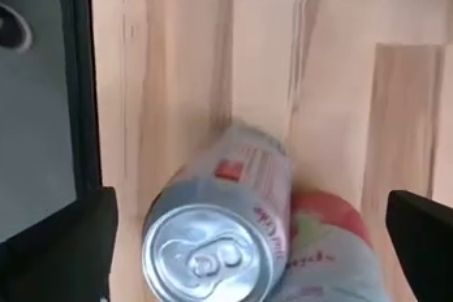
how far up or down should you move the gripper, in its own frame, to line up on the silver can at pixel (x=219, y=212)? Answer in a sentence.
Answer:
Moving 4 cm down aligns it.
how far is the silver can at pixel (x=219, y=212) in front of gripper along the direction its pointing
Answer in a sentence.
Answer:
It's 5 cm.
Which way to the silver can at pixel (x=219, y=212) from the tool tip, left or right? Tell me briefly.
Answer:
The silver can at pixel (x=219, y=212)? left.
